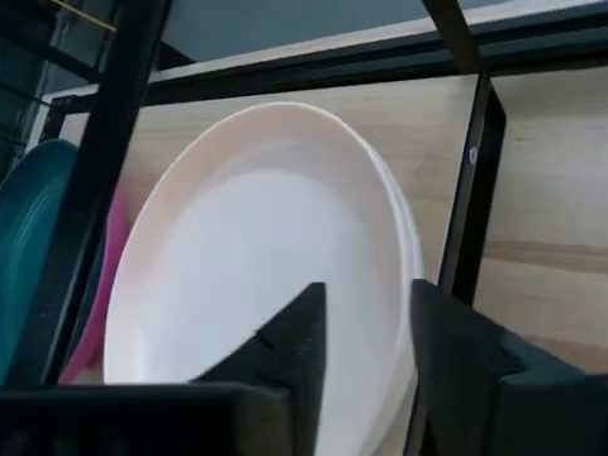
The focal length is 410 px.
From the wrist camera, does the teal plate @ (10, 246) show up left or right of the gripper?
Left.
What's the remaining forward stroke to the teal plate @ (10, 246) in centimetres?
21.2 cm.
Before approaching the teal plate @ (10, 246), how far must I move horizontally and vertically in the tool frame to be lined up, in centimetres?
27.2 cm to the left; 7.5 cm down.
